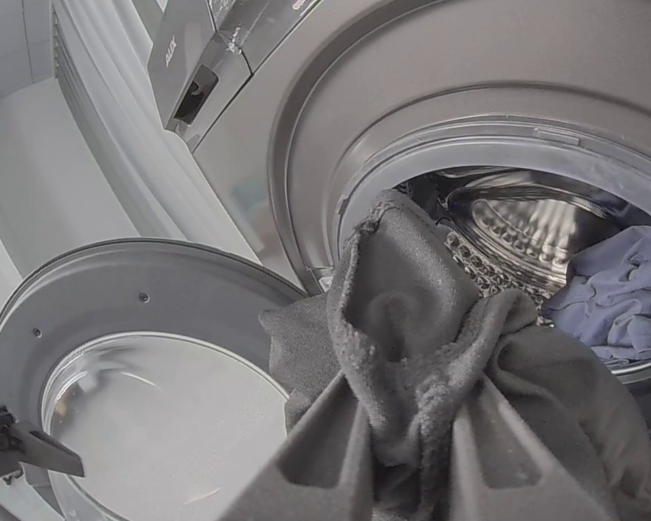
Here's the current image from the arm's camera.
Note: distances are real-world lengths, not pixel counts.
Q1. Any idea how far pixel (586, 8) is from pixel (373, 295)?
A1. around 0.127 m

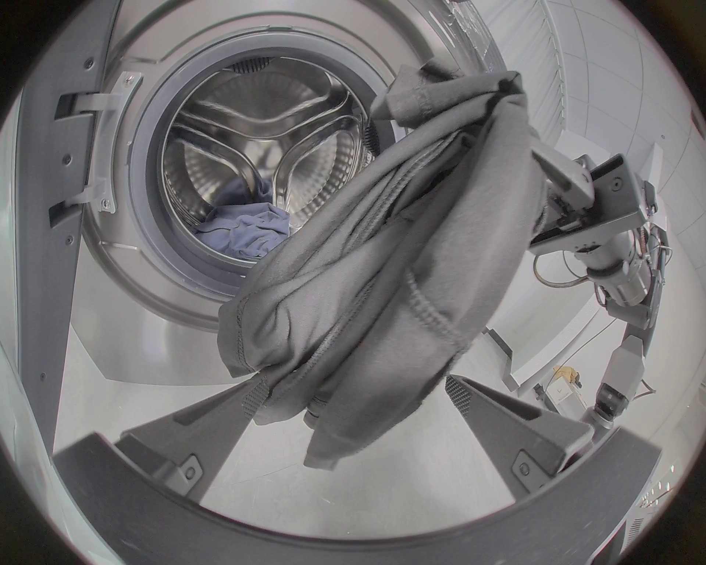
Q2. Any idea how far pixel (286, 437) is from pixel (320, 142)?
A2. around 0.712 m

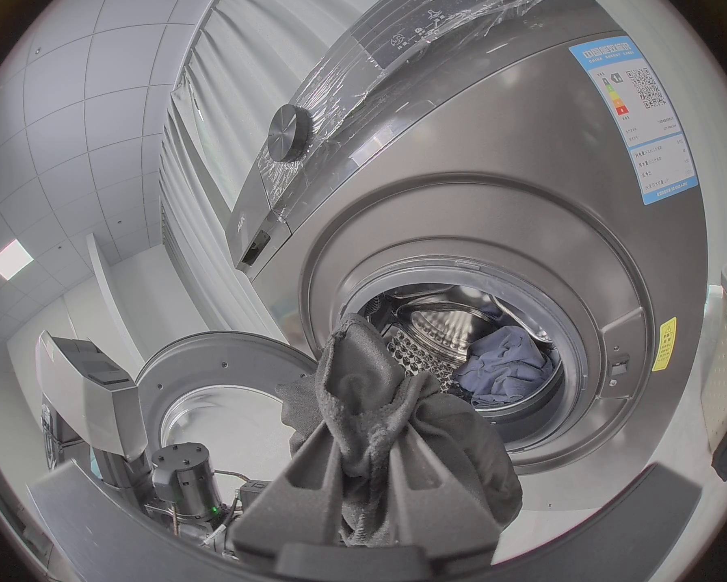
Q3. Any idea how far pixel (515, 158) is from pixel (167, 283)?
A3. around 3.820 m

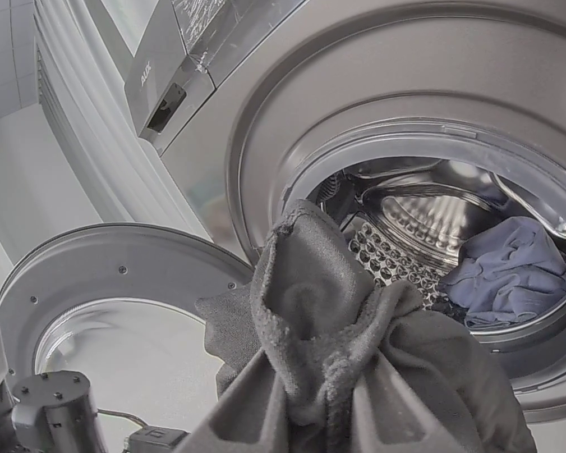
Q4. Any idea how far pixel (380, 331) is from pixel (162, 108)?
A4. around 0.332 m

